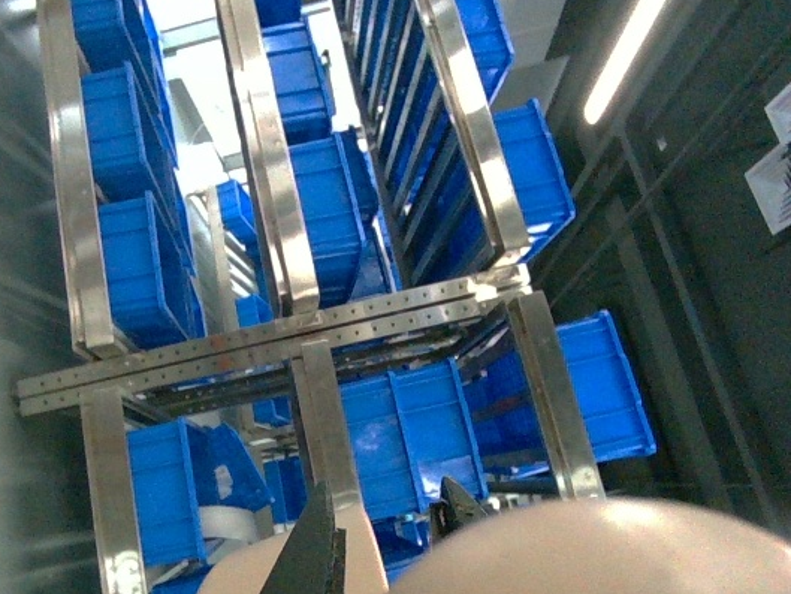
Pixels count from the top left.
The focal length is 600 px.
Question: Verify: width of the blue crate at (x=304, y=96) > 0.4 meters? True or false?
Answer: False

